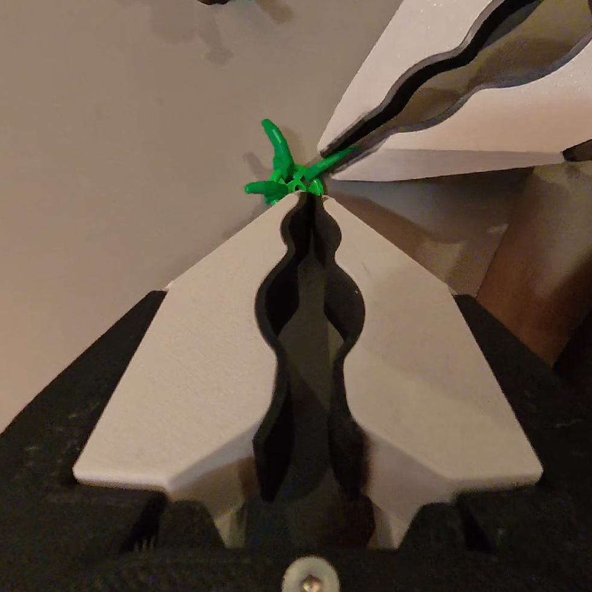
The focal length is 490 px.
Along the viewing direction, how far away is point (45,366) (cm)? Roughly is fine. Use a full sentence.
Looking through the camera, point (45,366) is about 13 cm away.
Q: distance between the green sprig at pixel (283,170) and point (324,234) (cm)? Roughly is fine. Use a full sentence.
Going straight from the green sprig at pixel (283,170) to point (324,234) covers 4 cm.
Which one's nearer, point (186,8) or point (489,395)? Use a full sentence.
Measured from the camera, the closer of point (186,8) and point (489,395) is point (489,395).
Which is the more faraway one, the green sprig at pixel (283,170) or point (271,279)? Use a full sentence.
Checking the green sprig at pixel (283,170) against point (271,279), the farther from the camera turns out to be the green sprig at pixel (283,170).
